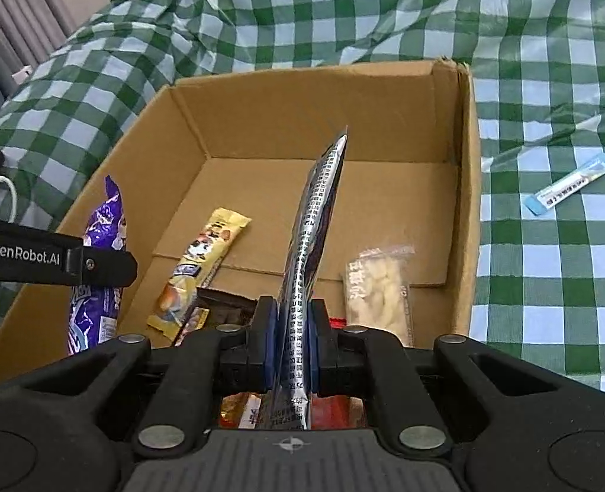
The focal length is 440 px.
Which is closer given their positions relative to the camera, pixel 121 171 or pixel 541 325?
pixel 541 325

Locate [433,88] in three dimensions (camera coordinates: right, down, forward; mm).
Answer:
(103, -121, 318)

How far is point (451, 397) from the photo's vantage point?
0.079m

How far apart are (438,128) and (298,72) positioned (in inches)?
4.97

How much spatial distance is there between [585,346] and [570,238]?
99mm

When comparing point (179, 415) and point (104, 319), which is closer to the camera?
point (179, 415)

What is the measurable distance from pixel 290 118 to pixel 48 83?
0.302 m

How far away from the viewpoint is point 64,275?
16.9 cm

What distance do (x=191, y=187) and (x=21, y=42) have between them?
27.38 inches

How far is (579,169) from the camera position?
0.352 metres

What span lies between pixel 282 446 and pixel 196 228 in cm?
36.2

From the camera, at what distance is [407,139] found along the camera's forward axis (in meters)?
0.369

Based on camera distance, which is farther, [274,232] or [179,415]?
[274,232]

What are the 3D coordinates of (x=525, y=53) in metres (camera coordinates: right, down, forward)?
(0.256, -0.212, 0.422)

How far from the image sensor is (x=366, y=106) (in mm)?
354

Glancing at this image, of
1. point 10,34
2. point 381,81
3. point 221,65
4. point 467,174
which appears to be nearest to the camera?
point 467,174

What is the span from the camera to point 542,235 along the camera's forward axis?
334 mm

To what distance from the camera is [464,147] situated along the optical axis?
28.8 centimetres

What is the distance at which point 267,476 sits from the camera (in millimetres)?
52

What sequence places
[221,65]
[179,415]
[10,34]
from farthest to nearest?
[10,34] → [221,65] → [179,415]

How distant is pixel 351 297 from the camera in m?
0.289

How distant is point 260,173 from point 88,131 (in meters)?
0.195

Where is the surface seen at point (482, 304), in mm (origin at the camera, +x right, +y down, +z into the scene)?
(136, 46, 317)
